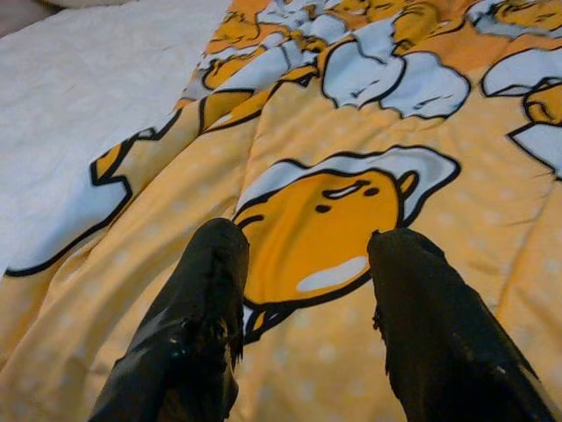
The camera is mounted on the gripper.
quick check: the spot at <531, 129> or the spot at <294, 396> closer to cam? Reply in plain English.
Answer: The spot at <294, 396> is nearer.
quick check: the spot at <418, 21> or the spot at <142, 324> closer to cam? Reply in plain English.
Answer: The spot at <142, 324> is nearer.
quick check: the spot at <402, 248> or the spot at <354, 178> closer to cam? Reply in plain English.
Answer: The spot at <402, 248> is nearer.
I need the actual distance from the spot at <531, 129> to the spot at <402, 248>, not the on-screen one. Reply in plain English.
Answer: roughly 30.8 centimeters
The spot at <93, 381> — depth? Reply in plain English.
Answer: Somewhere near 25.6 centimeters.
